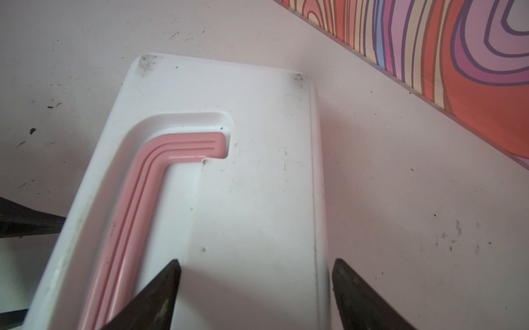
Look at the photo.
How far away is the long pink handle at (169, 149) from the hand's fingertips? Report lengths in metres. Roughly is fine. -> 0.08
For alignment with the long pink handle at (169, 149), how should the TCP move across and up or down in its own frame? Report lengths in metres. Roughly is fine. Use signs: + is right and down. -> [-0.05, -0.04]
